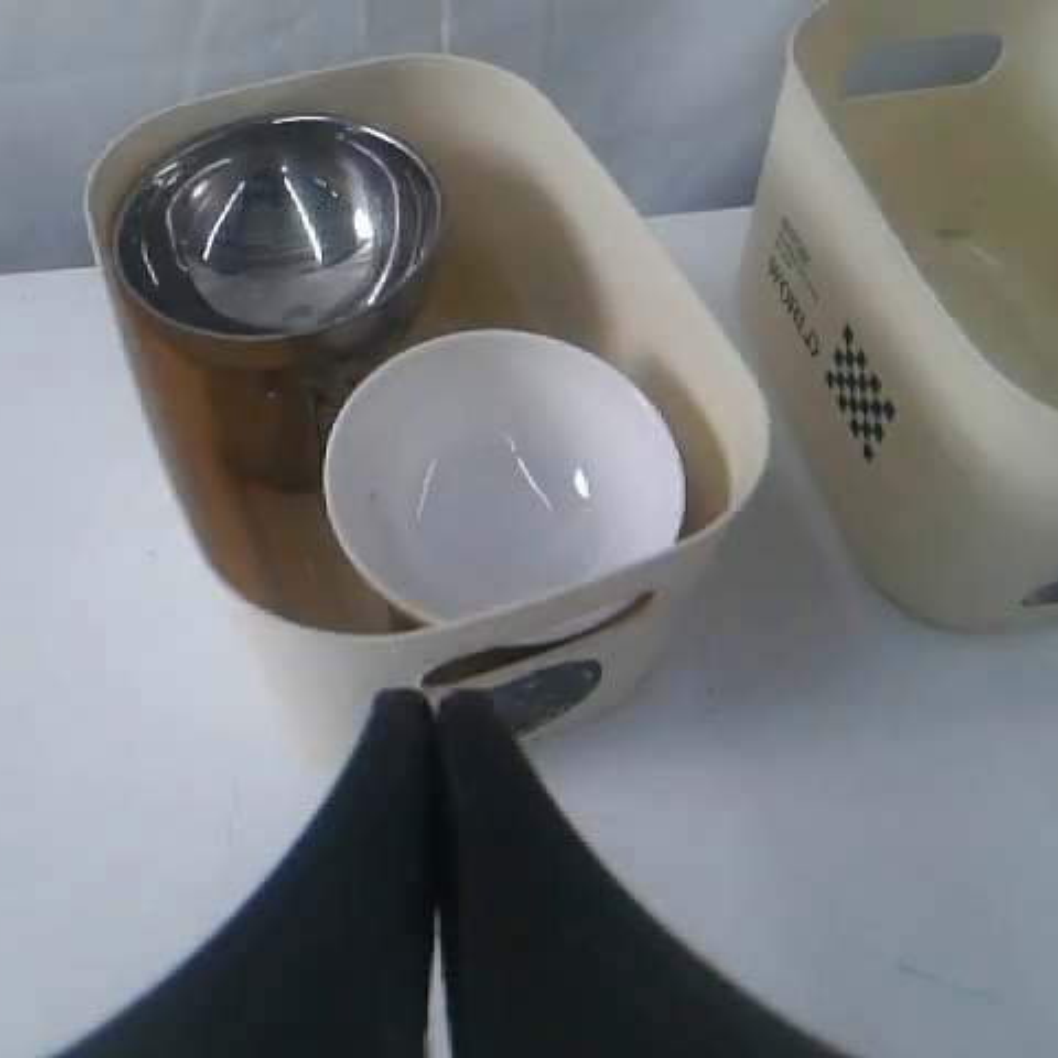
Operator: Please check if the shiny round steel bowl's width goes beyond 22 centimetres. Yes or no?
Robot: No.
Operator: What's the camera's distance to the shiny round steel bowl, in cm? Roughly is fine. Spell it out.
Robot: Forty-two centimetres.
